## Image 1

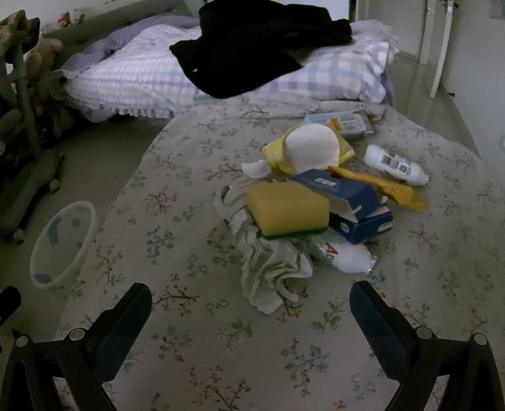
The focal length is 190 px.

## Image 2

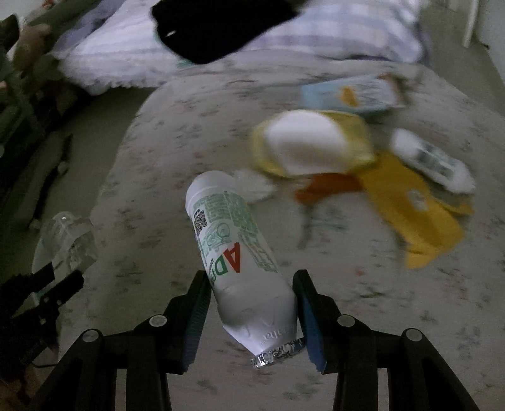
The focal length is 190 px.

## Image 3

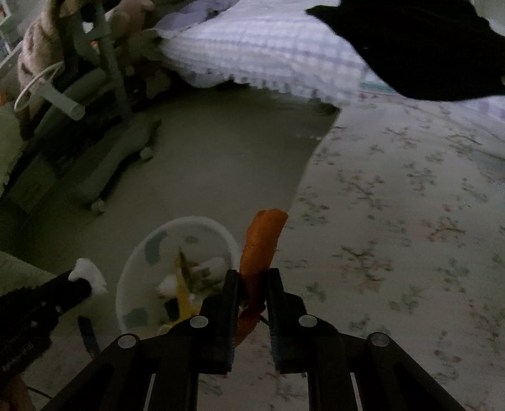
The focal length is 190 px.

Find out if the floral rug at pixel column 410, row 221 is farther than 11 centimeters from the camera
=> Yes
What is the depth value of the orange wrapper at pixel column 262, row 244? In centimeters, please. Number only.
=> 10.8
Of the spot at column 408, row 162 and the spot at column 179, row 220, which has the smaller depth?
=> spot at column 408, row 162
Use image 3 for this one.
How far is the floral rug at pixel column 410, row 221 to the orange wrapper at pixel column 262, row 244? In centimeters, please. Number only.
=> 18.1
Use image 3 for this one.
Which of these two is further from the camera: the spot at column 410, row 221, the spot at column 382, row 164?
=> spot at column 382, row 164
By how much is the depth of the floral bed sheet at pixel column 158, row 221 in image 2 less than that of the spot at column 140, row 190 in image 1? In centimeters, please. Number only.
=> 9.0
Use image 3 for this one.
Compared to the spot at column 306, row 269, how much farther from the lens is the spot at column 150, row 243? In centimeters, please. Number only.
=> 10.2
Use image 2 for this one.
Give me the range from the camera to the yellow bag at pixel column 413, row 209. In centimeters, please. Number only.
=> 16.7
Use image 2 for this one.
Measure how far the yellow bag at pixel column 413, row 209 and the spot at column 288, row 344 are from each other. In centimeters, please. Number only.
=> 18.4
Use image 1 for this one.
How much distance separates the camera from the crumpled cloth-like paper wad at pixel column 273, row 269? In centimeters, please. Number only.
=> 19.8
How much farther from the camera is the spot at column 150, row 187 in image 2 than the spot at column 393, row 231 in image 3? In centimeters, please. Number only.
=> 9.6
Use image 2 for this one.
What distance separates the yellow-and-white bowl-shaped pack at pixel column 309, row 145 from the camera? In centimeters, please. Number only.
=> 16.8
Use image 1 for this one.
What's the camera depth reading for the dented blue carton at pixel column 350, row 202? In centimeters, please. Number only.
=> 19.5
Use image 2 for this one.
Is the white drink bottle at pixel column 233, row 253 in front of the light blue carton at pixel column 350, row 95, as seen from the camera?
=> Yes
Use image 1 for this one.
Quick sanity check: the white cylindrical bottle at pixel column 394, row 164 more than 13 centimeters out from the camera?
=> Yes
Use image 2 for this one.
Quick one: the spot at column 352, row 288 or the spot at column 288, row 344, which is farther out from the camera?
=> spot at column 352, row 288
